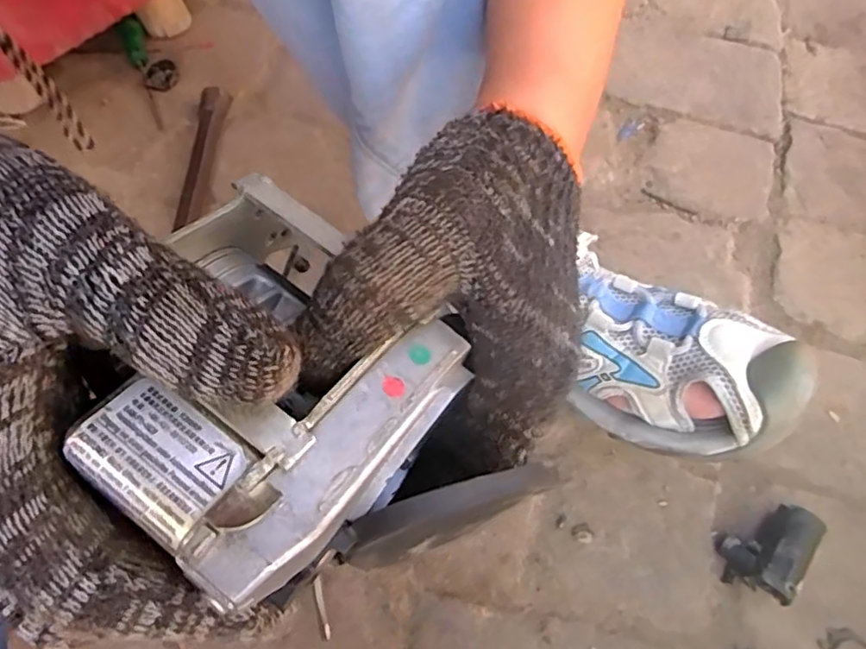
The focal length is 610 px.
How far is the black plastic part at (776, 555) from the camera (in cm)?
40.9
